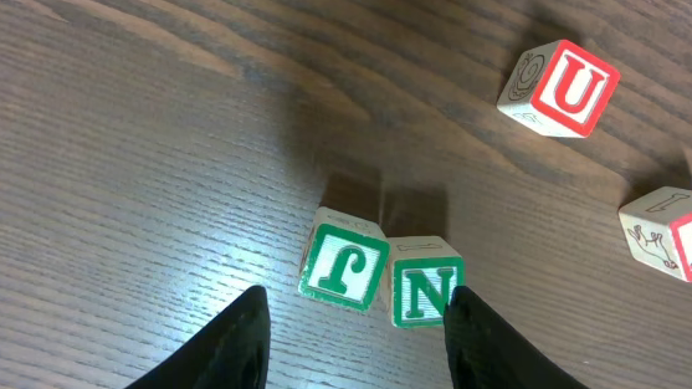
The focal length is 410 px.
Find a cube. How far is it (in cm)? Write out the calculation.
Position in the image: (347, 249)
Edge pixels: (331, 302), (357, 218)
Span in the image = √((357 - 331)² + (302 - 218)²) = 88 px
Physical span ≈ 3.5 cm
Distance = focal length · physical span / span in the image = 410 · 3.5 / 88 = 16.3 cm
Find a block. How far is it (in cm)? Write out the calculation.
Position in the image: (563, 83)
Edge pixels: (517, 67), (602, 114)
Span in the image = √((602 - 517)² + (114 - 67)²) = 97 px
Physical span ≈ 3.9 cm
Distance = focal length · physical span / span in the image = 410 · 3.9 / 97 = 16.5 cm
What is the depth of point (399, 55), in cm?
18.2
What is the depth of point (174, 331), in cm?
18.3
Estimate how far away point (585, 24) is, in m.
0.190
